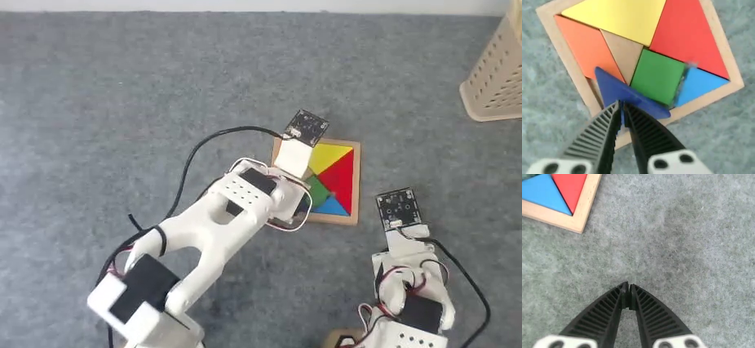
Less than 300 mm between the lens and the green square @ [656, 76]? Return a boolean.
true
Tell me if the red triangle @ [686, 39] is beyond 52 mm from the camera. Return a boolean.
true
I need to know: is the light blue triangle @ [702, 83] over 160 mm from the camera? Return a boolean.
false
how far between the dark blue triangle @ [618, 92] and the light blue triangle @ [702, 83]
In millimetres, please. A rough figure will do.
65 mm
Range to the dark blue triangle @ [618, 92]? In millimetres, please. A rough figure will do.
122 mm
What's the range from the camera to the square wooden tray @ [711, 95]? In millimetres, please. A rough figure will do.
131 mm
